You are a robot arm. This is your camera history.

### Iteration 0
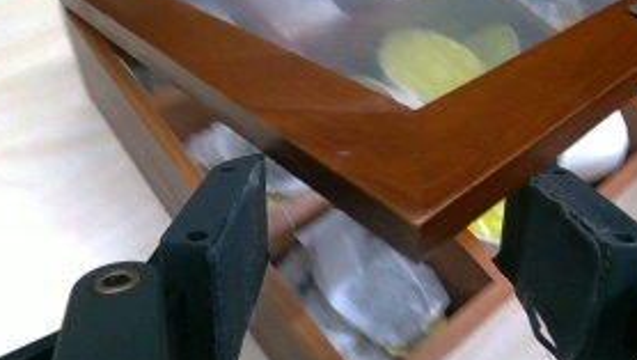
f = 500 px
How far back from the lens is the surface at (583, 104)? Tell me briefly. The surface at (583, 104) sits 9.1 centimeters from the camera.
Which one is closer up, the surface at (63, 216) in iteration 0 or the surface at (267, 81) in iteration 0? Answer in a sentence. Looking at the surface at (63, 216) in iteration 0 and the surface at (267, 81) in iteration 0, the camera sits closer to the surface at (267, 81) in iteration 0.

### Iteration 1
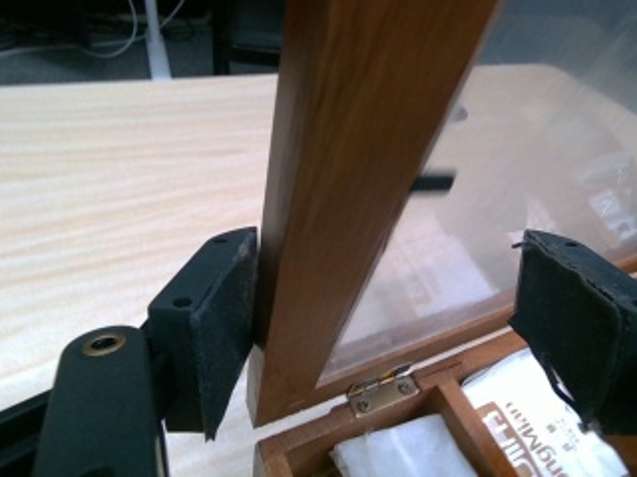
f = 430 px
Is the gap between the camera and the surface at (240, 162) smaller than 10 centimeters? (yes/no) No
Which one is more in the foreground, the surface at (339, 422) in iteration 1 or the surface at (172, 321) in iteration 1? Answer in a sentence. Between the surface at (339, 422) in iteration 1 and the surface at (172, 321) in iteration 1, the one closer to the camera is the surface at (172, 321) in iteration 1.

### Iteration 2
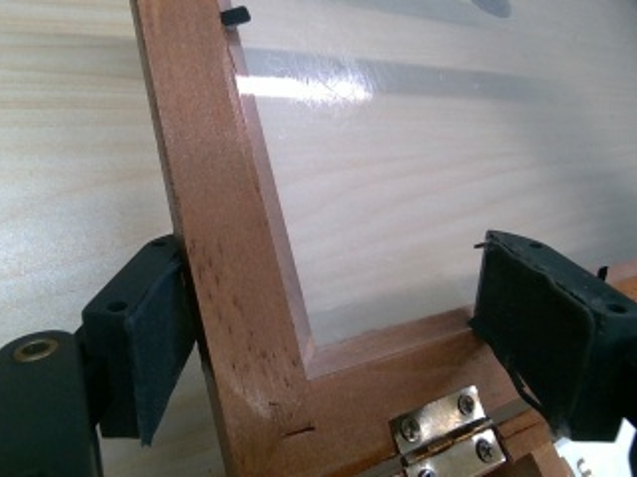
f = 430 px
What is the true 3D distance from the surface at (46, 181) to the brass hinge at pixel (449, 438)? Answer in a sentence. Measured in 3D, the distance from the surface at (46, 181) to the brass hinge at pixel (449, 438) is 12.9 centimeters.
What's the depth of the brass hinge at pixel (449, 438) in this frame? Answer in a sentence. The distance between the lens and the brass hinge at pixel (449, 438) is 7.8 centimeters.
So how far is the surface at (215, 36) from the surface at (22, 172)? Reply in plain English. Straight-line distance, the surface at (215, 36) to the surface at (22, 172): 7.9 centimeters.
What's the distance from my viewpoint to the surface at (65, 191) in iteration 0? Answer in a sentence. The surface at (65, 191) in iteration 0 appears at a camera distance of 21.3 centimeters.
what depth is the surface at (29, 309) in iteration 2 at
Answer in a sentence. The distance from the camera to the surface at (29, 309) in iteration 2 comes out to 11.2 centimeters.
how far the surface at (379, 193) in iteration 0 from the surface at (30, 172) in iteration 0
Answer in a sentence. Measured point to point, the surface at (379, 193) in iteration 0 and the surface at (30, 172) in iteration 0 are 18.9 centimeters apart.
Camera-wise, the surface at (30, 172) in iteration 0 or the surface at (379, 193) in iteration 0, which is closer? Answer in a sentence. The surface at (30, 172) in iteration 0 and the surface at (379, 193) in iteration 0 differ in depth, and the closer of them is the surface at (379, 193) in iteration 0.
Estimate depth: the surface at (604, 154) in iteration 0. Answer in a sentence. From the lens, the surface at (604, 154) in iteration 0 is about 21.1 centimeters away.
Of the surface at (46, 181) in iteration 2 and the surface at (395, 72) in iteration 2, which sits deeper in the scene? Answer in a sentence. Looking at the surface at (46, 181) in iteration 2 and the surface at (395, 72) in iteration 2, the one further back is the surface at (395, 72) in iteration 2.
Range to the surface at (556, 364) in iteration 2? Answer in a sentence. Measured from the camera, the surface at (556, 364) in iteration 2 is 7.3 centimeters away.
